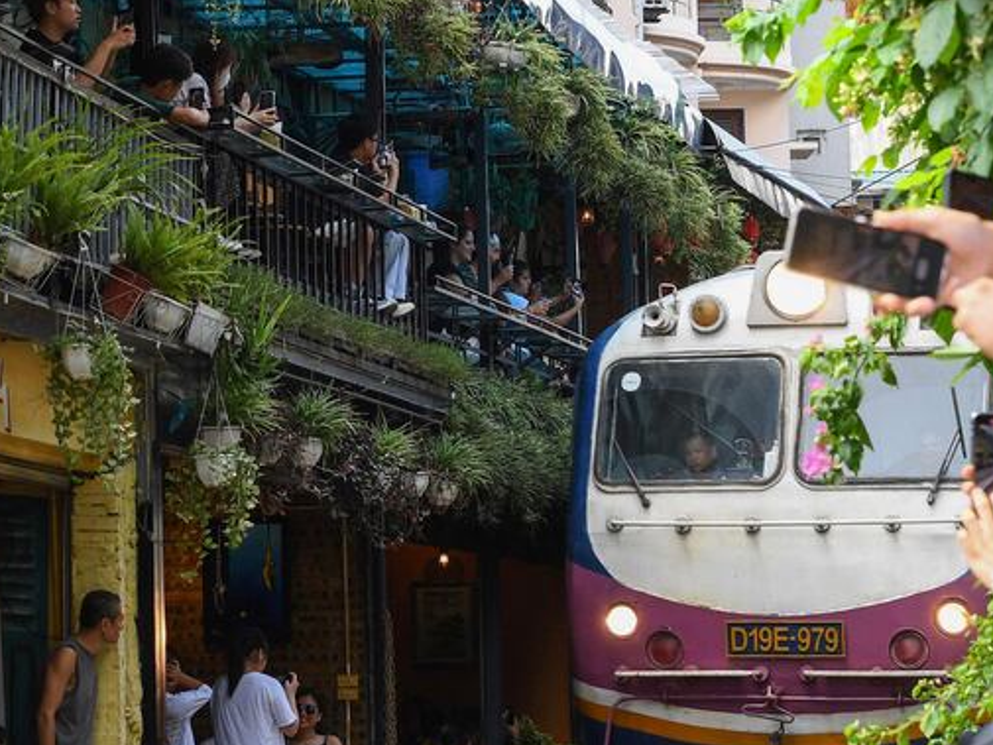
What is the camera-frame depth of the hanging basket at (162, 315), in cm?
1268.8
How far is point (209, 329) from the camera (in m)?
13.246
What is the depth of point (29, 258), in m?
11.312
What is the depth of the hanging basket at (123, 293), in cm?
1262.5
